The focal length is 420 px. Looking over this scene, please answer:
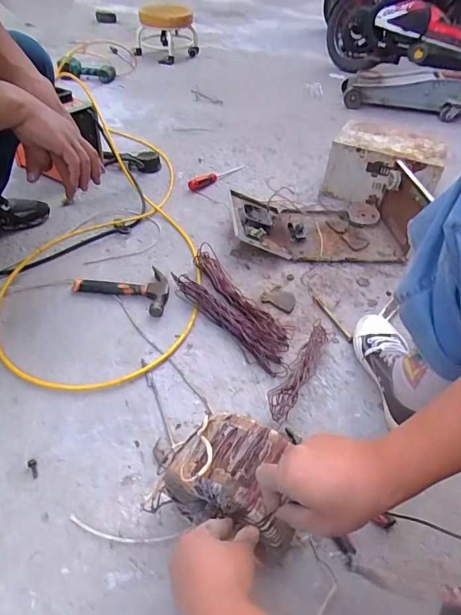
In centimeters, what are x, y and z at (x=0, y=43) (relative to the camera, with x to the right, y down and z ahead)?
(-37.1, -42.6, 67.4)

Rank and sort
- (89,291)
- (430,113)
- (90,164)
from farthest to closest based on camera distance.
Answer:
(430,113)
(89,291)
(90,164)

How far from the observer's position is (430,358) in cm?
59.2

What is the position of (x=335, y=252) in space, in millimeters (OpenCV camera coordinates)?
(260, -137, 1034)

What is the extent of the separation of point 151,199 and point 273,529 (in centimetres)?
91.4

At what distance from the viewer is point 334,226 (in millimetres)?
1116

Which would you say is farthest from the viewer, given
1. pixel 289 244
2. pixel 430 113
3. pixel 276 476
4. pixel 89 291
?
pixel 430 113

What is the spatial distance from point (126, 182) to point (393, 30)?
5.282 ft

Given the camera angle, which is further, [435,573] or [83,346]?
[83,346]

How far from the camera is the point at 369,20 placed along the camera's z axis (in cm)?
201.2

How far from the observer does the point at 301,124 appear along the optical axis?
62.52 inches

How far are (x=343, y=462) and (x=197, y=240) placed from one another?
2.415 feet

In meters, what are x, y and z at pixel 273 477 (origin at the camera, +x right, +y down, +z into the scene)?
(0.041, 0.159, 0.390)

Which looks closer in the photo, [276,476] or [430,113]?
[276,476]

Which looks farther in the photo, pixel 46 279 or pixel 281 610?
pixel 46 279

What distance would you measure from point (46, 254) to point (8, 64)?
381mm

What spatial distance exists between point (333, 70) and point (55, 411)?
2378mm

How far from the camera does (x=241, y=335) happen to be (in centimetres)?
79.1

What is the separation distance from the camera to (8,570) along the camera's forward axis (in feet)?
1.67

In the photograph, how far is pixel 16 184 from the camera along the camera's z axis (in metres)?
1.11

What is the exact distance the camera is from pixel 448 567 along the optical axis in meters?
0.53

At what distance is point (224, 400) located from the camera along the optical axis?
710 mm

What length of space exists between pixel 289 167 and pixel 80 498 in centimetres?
114.0
